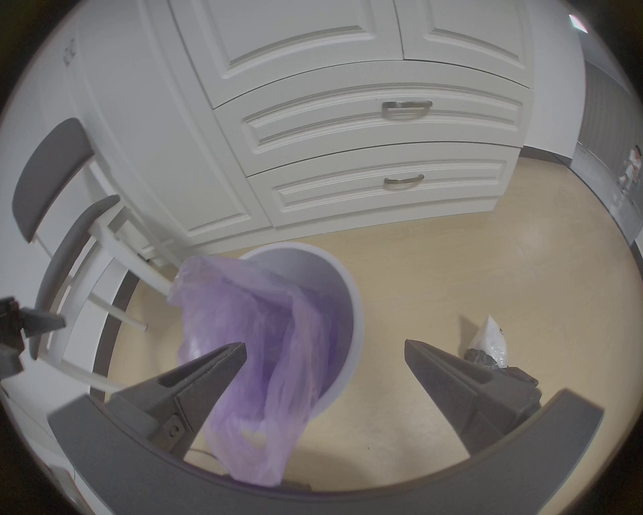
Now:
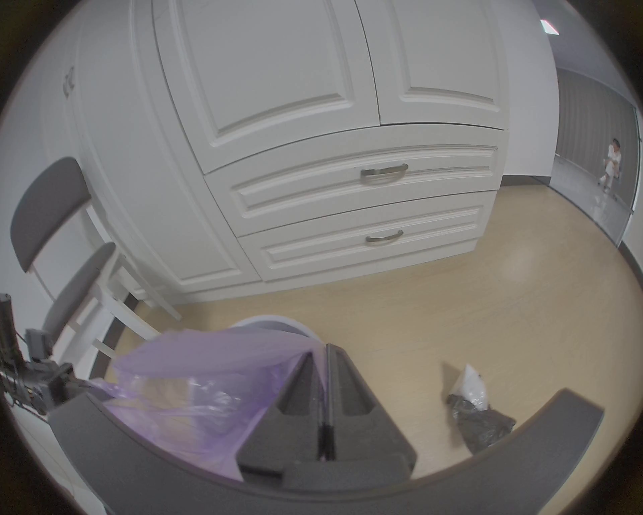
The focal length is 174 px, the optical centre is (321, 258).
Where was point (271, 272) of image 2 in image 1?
[282, 216]
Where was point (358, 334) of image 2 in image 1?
[372, 281]
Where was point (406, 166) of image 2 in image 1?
[430, 103]
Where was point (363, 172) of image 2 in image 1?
[384, 104]
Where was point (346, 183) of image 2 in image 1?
[367, 115]
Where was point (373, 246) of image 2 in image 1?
[391, 190]
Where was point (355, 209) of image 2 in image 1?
[375, 145]
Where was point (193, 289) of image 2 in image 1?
[200, 241]
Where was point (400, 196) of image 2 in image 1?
[423, 136]
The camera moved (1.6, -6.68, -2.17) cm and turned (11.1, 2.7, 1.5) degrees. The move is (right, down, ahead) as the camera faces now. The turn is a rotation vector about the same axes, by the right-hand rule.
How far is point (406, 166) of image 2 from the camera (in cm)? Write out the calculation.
Match in image 1: (430, 103)
Lens distortion: too large to triangulate
Depth ≈ 33.5 cm
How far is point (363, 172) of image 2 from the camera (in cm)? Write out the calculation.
Match in image 1: (384, 104)
Lens distortion: too large to triangulate
Depth ≈ 34.9 cm
